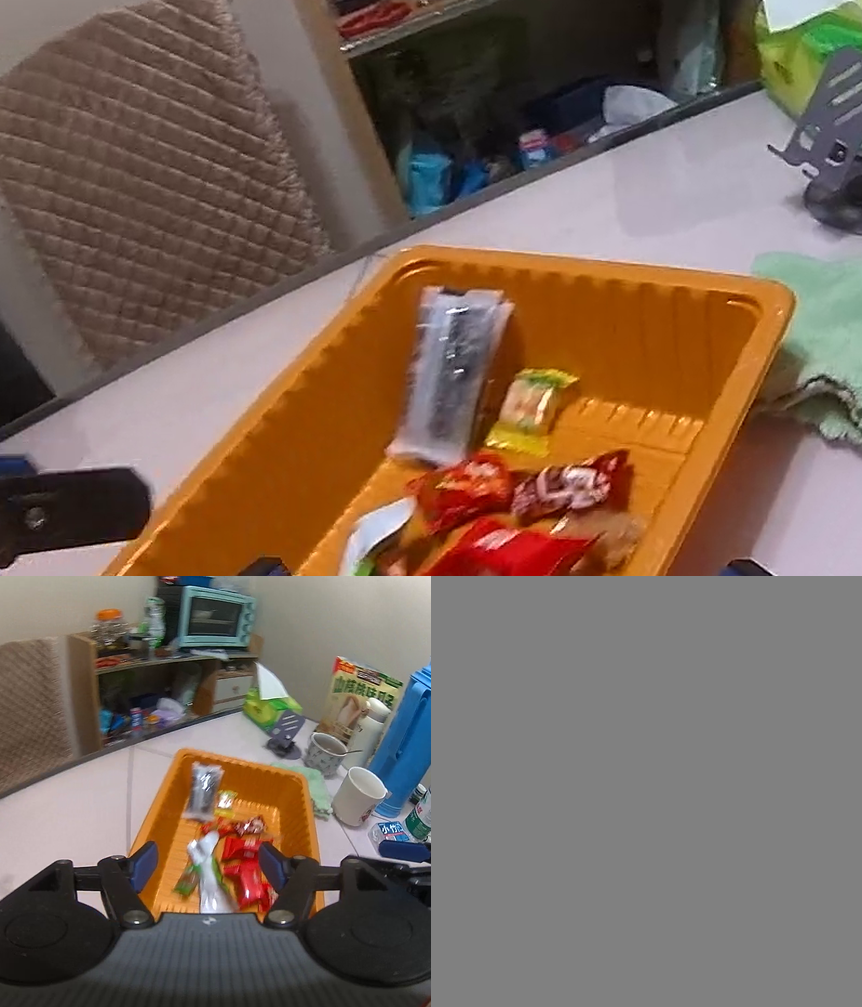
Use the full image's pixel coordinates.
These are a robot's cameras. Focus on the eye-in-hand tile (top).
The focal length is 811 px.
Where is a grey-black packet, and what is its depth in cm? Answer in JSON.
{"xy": [451, 366], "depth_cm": 38.8}
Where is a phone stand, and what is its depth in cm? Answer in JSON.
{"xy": [848, 136], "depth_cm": 41.1}
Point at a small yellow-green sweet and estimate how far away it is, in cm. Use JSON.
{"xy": [530, 407], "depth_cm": 38.6}
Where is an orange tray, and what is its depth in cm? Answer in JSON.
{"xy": [248, 430], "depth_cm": 35.4}
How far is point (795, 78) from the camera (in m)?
0.512
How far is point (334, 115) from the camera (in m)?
1.307
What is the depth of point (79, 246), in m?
1.048
